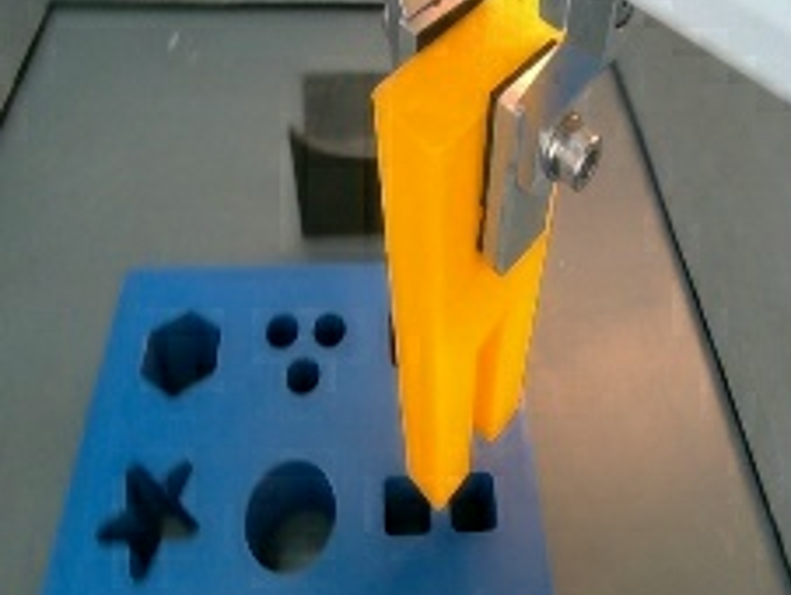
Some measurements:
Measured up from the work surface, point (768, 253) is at 4 centimetres.
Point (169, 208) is 0 centimetres above the work surface.
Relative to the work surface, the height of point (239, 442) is 5 centimetres.
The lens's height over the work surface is 31 centimetres.
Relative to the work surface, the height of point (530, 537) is 5 centimetres.
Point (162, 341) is 4 centimetres above the work surface.
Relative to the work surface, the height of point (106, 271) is 0 centimetres.
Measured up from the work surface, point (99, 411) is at 5 centimetres.
